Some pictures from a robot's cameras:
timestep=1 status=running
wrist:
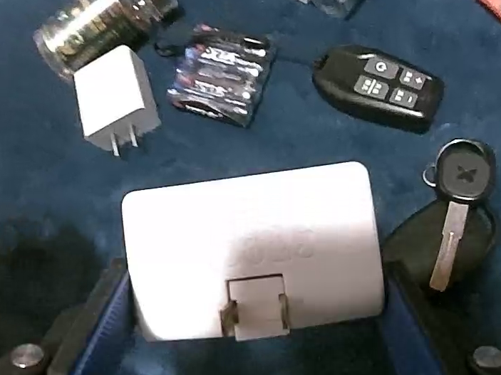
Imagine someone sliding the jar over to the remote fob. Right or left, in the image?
right
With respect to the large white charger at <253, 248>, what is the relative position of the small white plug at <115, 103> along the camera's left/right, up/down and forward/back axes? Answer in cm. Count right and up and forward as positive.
[-7.6, 5.4, 12.5]
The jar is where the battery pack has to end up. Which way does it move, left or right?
left
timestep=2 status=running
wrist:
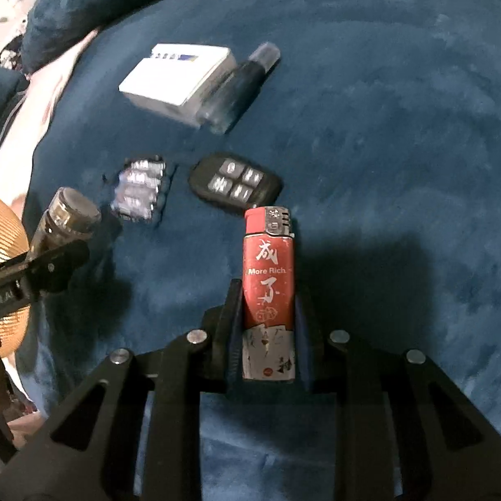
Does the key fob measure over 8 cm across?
No.
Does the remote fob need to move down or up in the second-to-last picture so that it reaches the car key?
down
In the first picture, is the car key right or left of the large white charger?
right
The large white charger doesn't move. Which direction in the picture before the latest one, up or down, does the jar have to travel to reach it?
down
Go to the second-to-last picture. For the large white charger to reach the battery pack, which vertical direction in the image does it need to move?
up
